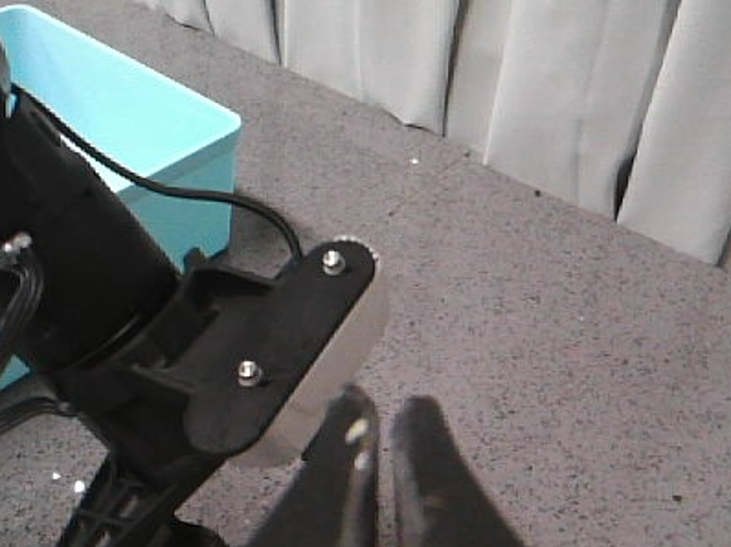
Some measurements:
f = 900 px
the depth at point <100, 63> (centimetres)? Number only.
62.1
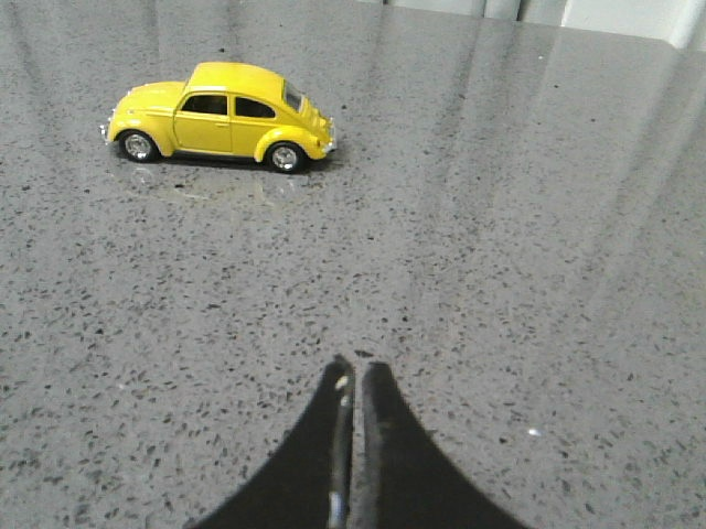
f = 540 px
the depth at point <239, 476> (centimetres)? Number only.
14.5
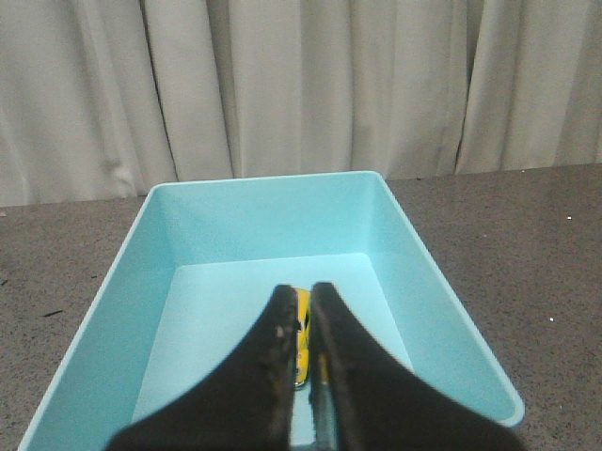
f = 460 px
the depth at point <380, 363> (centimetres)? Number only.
7.5
